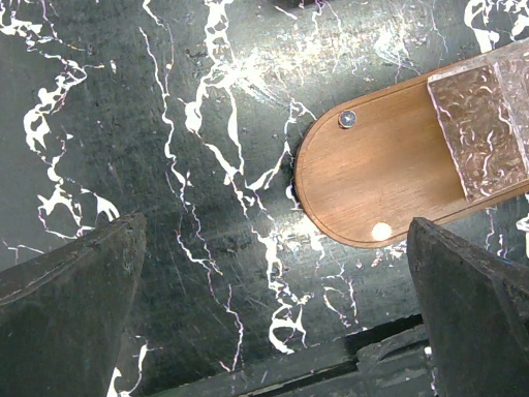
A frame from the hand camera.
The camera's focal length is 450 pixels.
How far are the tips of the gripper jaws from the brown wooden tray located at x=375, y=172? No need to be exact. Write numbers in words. Sixteen centimetres
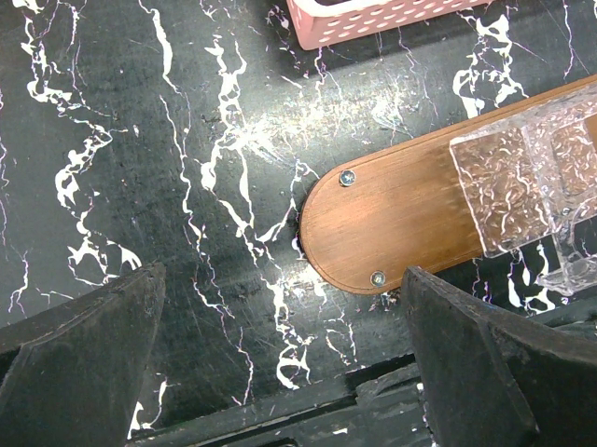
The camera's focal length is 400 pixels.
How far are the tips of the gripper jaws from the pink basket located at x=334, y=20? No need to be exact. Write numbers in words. Eighteen centimetres
